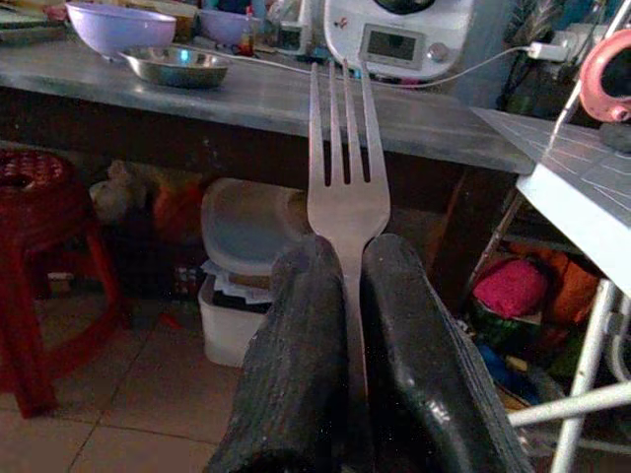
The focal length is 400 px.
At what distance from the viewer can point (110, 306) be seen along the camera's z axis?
0.89 m

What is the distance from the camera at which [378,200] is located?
4.39 inches

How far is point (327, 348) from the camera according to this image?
0.06 m

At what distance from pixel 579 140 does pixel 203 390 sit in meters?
0.87

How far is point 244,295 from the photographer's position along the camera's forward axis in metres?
0.84

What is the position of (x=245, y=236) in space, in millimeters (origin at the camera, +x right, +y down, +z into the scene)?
(-171, 13, 947)

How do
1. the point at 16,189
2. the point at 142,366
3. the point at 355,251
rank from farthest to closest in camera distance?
1. the point at 142,366
2. the point at 16,189
3. the point at 355,251

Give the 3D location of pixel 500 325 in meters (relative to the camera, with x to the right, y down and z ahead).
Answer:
(0.416, 0.215, 0.906)

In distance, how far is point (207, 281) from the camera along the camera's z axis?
0.90 meters

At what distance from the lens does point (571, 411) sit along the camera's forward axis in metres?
0.59

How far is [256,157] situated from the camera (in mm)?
481

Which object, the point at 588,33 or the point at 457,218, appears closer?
the point at 457,218

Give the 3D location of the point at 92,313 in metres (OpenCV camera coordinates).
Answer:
(-0.562, 0.206, 0.992)

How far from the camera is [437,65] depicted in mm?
766

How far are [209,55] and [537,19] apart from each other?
0.71 meters

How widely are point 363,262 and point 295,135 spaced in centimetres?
39.2

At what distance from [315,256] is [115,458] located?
0.91 metres

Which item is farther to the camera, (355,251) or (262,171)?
(262,171)

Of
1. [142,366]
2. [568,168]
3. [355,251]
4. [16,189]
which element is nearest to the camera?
[355,251]

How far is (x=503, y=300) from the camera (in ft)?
2.94

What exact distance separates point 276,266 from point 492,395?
0.05 meters

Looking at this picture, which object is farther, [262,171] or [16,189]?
[16,189]

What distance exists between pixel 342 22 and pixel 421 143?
0.45 meters
